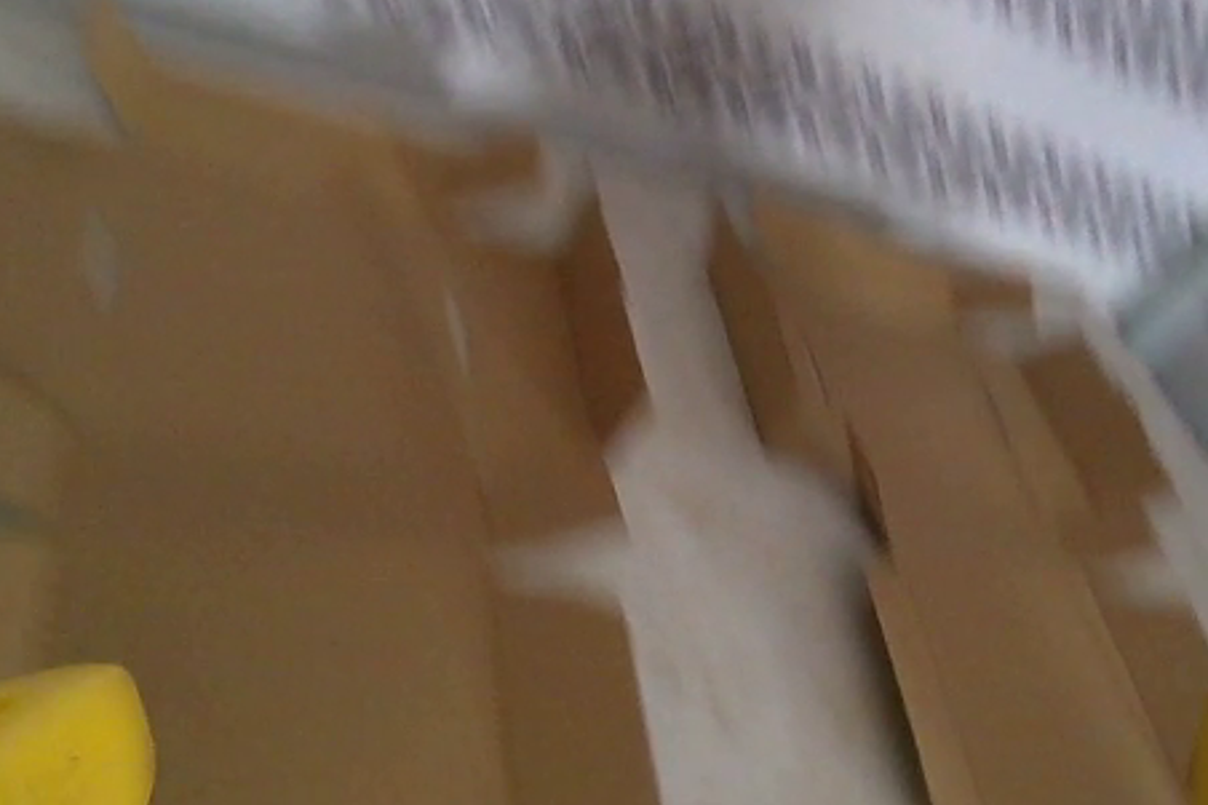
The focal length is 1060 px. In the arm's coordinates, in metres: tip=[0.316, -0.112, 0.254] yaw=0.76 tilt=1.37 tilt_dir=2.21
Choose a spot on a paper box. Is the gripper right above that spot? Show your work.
Paper box: pixel (271, 402)
Spot straight below the gripper: below the image
Offset right in the image: about -0.036 m
Offset up in the image: about 0.239 m
Image right, in the arm's axes = (cos(yaw), sin(yaw)) = (cos(0.76), sin(0.76)) = (0.725, 0.689)
Image up, in the arm's axes = (-sin(yaw), cos(yaw)) = (-0.689, 0.725)
Move = offset right * image right + offset up * image up = -0.036 * (0.725, 0.689) + 0.239 * (-0.689, 0.725) = (-0.191, 0.148) m
Goal = tip + move = (0.316, -0.112) + (-0.191, 0.148) = (0.125, 0.036) m
Distance to move = sqrt((-0.191)^2 + 0.148^2) = 0.242 m
Lined up (within 0.02 m)? 0.242 >= 0.02, so no
